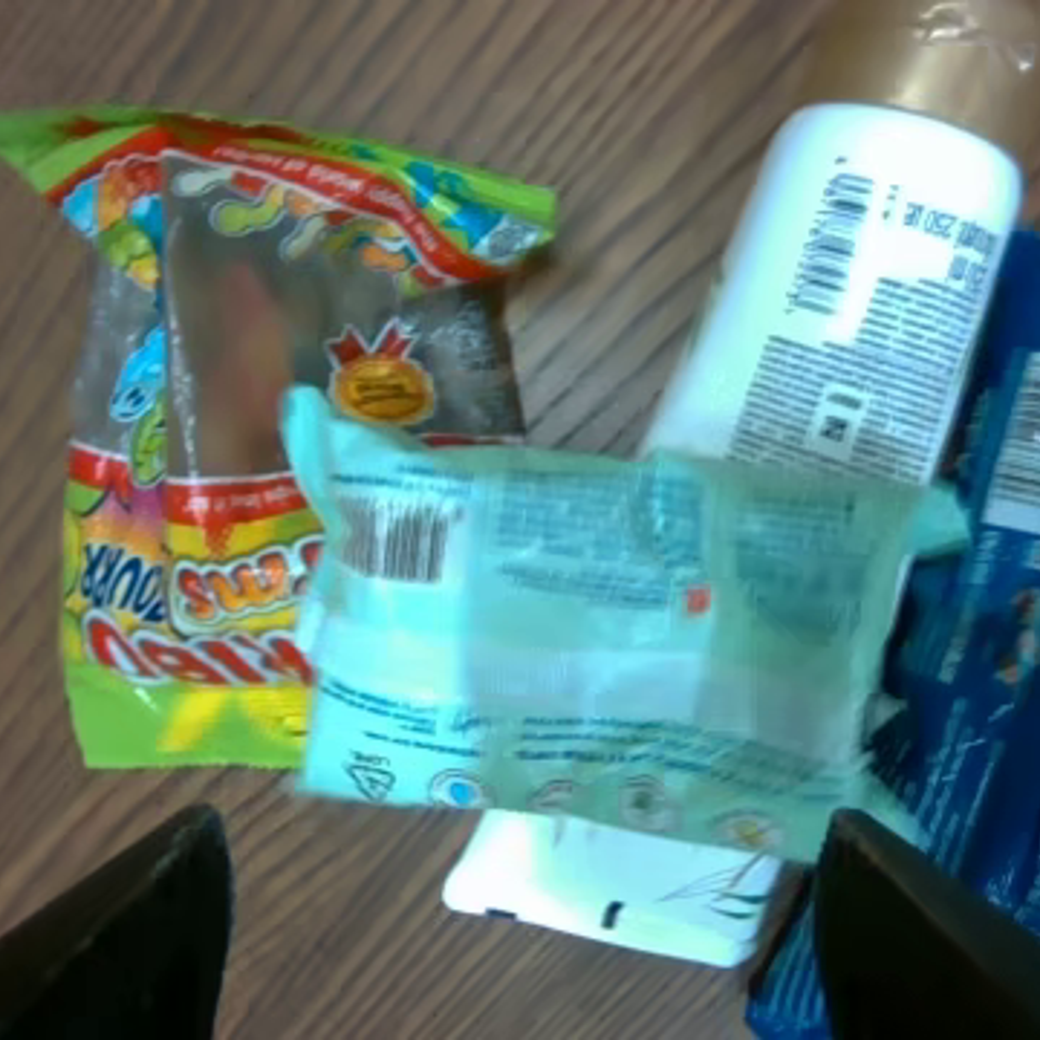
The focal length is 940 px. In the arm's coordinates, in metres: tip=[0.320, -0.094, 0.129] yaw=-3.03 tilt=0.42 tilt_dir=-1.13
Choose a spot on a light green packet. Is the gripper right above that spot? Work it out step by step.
Light green packet: pixel (599, 622)
Where the gripper would land: (578, 694)
Gap right in the image ≈ 0.004 m
Gap up in the image ≈ 0.014 m
Image right, in the arm's axes = (cos(yaw), sin(yaw)) = (cos(-3.03), sin(-3.03)) = (-0.994, -0.111)
Image up, in the arm's axes = (-sin(yaw), cos(yaw)) = (0.111, -0.994)
Move = gap right × image right + gap up × image up = 0.004 × (-0.994, -0.111) + 0.014 × (0.111, -0.994) = (-0.002, -0.014) m
Goal = tip + move = (0.320, -0.094) + (-0.002, -0.014) = (0.318, -0.108) m
Length of the move = √((-0.002)² + (-0.014)²) = 0.014 m
Lined up (within 0.02 m)? 0.014 < 0.02, so yes
